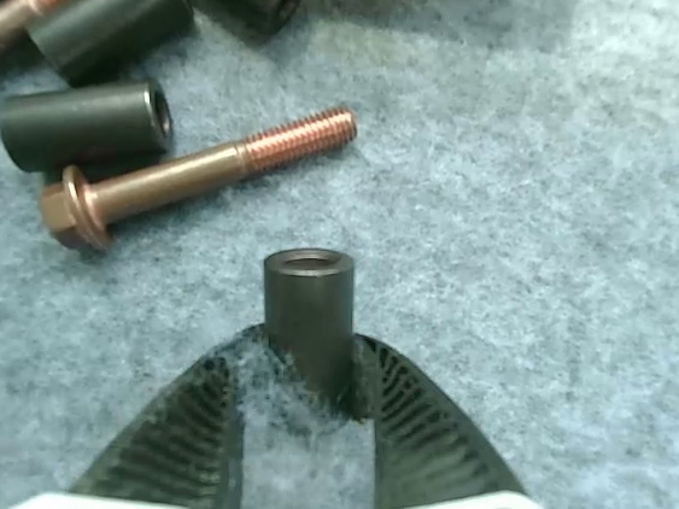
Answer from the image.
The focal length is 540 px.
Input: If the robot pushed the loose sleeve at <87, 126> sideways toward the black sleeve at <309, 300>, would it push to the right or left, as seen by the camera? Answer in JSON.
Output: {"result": "right"}
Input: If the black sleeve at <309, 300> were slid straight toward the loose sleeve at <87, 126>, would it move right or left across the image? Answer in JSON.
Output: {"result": "left"}
